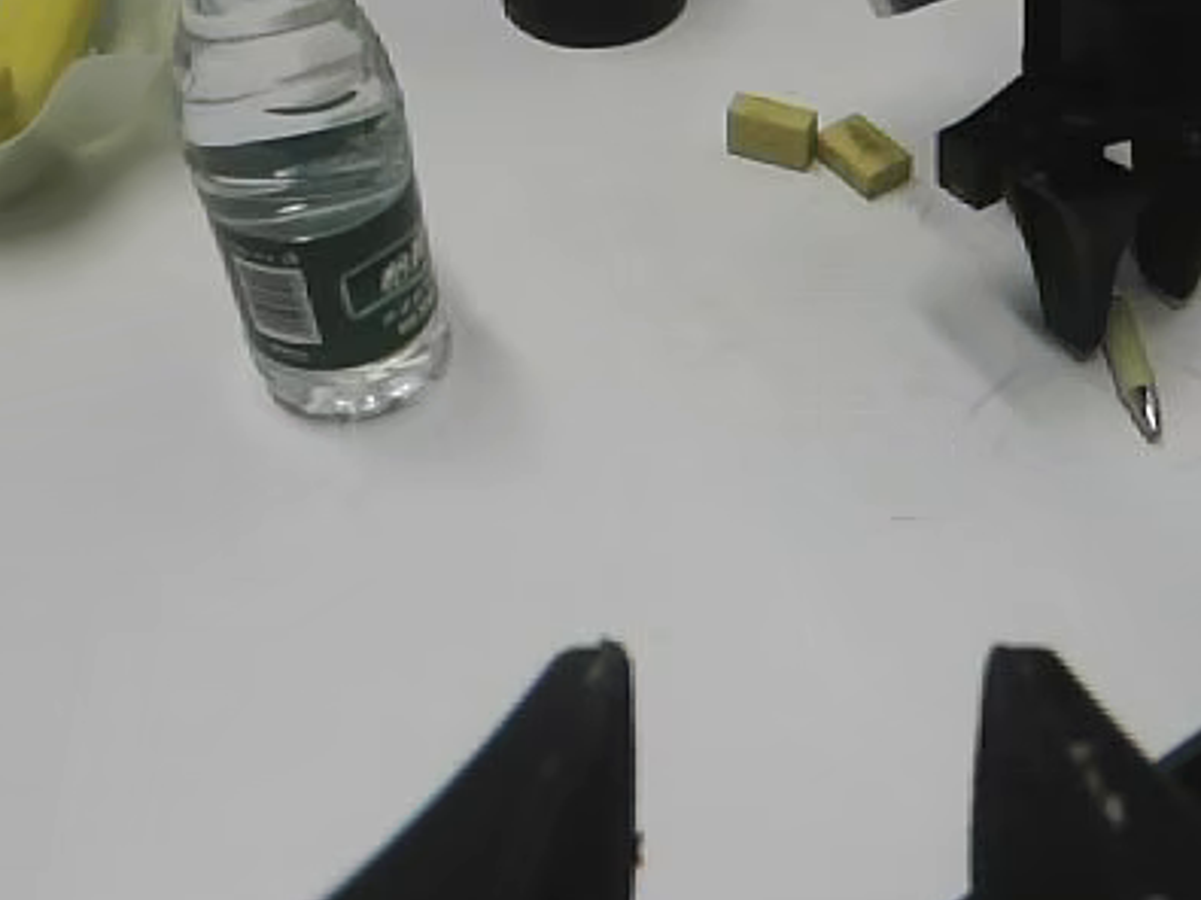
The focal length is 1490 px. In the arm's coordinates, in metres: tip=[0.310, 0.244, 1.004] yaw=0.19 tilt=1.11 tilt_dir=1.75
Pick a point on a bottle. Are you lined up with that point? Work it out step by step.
Bottle: at (308, 177)
Going straight down, the gripper lands: below the picture
Gap right in the picture ≈ -0.121 m
Gap up in the picture ≈ 0.243 m
Picture right, in the arm's axes = (cos(yaw), sin(yaw)) = (cos(0.19), sin(0.19)) = (0.982, 0.189)
Picture up, in the arm's axes = (-sin(yaw), cos(yaw)) = (-0.189, 0.982)
Move = gap right * picture right + gap up * picture up = -0.121 * (0.982, 0.189) + 0.243 * (-0.189, 0.982) = (-0.165, 0.216) m
Goal = tip + move = (0.310, 0.244) + (-0.165, 0.216) = (0.145, 0.460) m
Distance to move = sqrt((-0.165)^2 + 0.216^2) = 0.272 m
Lined up (within 0.02 m)? 0.272 >= 0.02, so no
